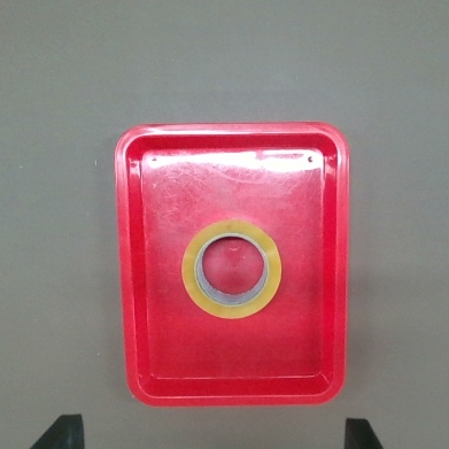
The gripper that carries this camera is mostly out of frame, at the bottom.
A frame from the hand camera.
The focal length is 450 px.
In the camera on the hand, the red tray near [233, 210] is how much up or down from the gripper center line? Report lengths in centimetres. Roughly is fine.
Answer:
Move 8 cm up.
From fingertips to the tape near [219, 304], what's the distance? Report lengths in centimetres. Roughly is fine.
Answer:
Close to 34 cm.
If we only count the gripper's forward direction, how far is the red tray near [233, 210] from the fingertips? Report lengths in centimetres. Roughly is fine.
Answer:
39 cm.
